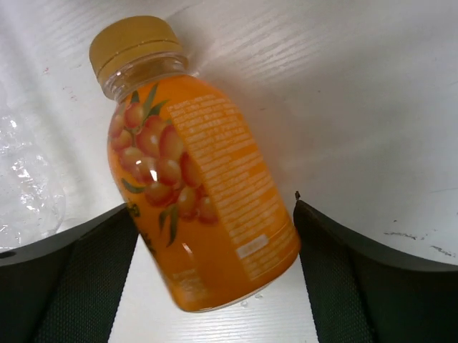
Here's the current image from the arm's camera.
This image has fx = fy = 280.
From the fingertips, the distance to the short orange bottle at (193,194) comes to five centimetres.
